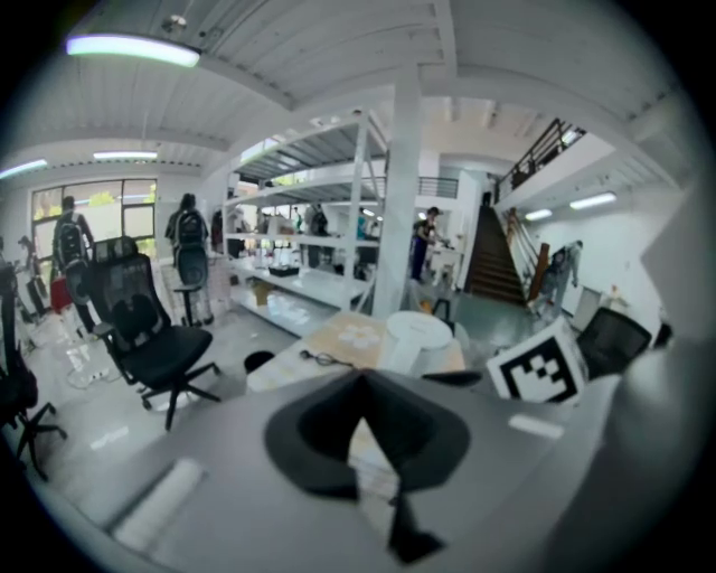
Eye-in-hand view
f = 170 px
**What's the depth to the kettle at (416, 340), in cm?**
27 cm.

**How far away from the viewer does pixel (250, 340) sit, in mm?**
1511 mm.

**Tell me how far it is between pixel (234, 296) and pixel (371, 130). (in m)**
2.58 m.

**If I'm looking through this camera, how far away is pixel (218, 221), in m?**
3.38 m.

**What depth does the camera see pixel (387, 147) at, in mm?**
1231 mm.

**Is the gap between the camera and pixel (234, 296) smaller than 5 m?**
Yes.

